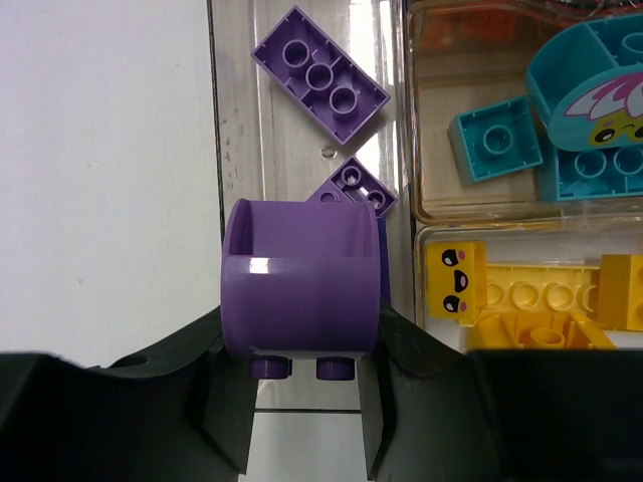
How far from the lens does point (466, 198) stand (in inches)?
7.87

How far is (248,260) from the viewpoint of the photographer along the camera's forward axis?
7.9 centimetres

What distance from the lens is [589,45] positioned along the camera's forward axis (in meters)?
0.145

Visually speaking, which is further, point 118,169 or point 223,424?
point 118,169

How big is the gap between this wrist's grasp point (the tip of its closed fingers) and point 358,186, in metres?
0.063

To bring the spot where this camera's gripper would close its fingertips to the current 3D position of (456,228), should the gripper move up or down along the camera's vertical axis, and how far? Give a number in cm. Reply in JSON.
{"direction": "up", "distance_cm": 2.3}

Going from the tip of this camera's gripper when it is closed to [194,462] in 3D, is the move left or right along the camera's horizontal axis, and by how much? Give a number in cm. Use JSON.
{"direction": "left", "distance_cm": 1.9}

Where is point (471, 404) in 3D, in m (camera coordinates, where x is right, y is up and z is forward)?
(0.015, -0.016, 0.040)

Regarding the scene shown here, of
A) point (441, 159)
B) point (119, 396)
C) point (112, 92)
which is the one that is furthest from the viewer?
point (112, 92)

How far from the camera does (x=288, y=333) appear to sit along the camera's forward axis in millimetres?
80

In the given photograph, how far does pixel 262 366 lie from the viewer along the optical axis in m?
0.088

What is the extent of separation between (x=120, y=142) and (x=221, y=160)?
0.062 meters

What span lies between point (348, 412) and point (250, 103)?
17.8cm

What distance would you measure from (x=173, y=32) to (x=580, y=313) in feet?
0.845

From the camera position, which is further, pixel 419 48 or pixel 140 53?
pixel 140 53

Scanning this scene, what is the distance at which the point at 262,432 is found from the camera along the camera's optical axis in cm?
22.5

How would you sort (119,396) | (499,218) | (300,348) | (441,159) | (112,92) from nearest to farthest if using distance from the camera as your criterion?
(119,396) → (300,348) → (499,218) → (441,159) → (112,92)

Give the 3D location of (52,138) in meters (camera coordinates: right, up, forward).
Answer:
(-0.160, 0.064, 0.228)

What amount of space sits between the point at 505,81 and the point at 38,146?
0.263 metres

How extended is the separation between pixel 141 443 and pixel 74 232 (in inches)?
8.47

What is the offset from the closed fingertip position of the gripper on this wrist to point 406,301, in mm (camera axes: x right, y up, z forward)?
(48, -12, 52)

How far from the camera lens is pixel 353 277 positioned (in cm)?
7.8

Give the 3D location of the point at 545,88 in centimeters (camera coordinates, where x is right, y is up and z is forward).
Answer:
(9.1, 6.5, 16.0)

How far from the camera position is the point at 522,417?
31 mm

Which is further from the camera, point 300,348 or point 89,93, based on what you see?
point 89,93

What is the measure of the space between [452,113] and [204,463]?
0.188 meters

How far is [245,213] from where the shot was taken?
0.092 meters
